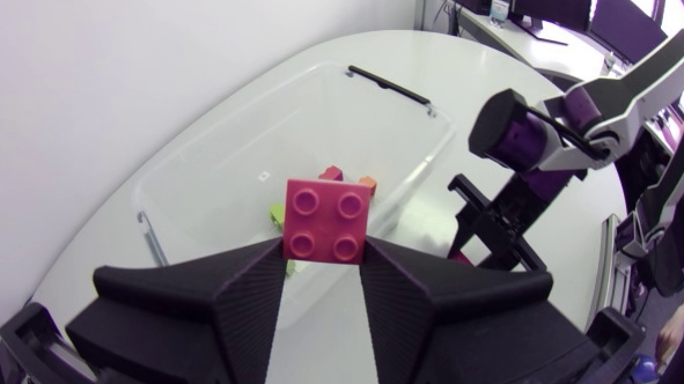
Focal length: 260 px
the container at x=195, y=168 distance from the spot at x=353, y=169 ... 22.4 cm
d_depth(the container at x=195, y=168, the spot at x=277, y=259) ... 14.8 cm
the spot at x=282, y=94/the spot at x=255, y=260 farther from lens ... The spot at x=282, y=94
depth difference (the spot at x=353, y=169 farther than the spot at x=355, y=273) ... 5.7 cm
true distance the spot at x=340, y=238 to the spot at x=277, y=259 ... 2.5 cm
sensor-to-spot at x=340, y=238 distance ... 9.9 cm
